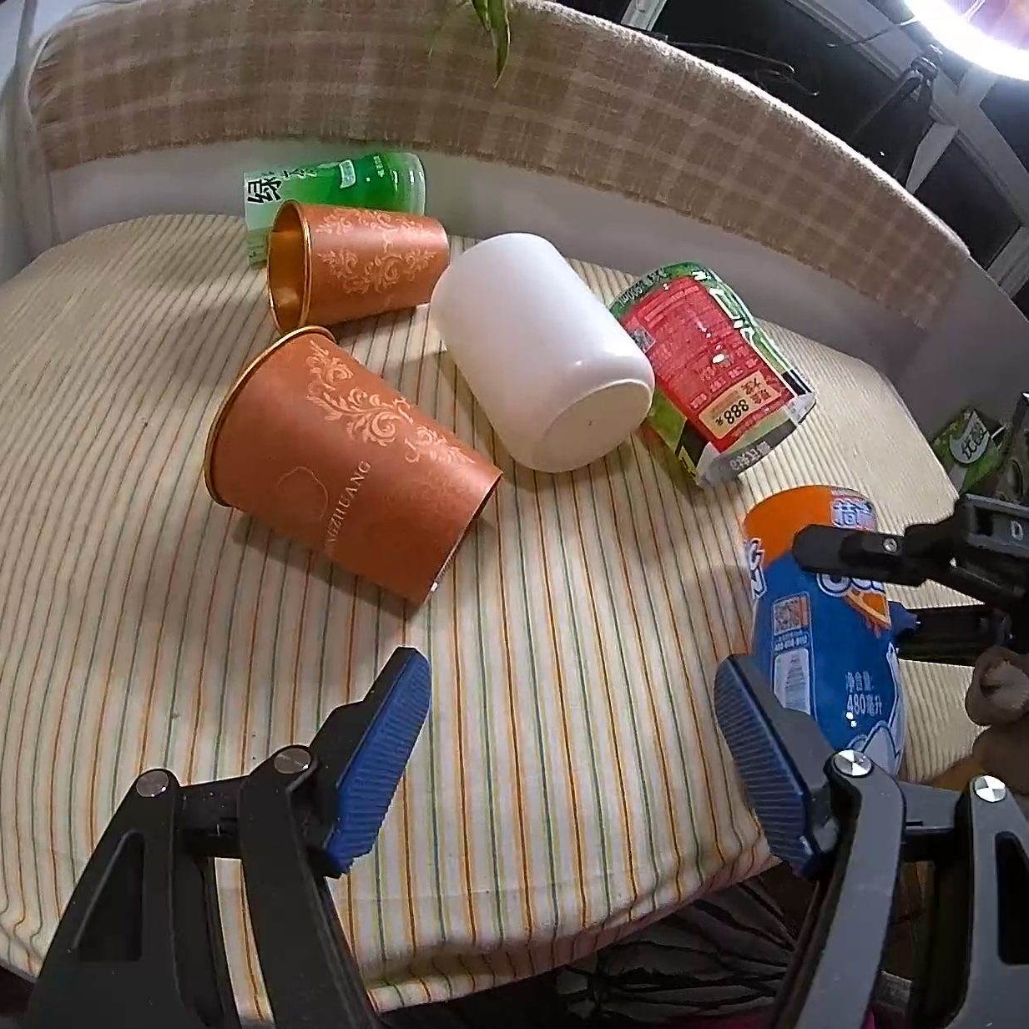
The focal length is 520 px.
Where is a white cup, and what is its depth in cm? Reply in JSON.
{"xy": [563, 385], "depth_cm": 18.3}
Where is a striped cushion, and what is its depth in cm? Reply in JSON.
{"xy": [484, 871], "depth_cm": 13.5}
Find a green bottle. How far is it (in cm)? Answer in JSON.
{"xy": [387, 179], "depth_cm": 24.6}
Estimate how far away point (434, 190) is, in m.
0.32
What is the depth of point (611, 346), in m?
0.19
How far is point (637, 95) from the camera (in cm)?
26.8
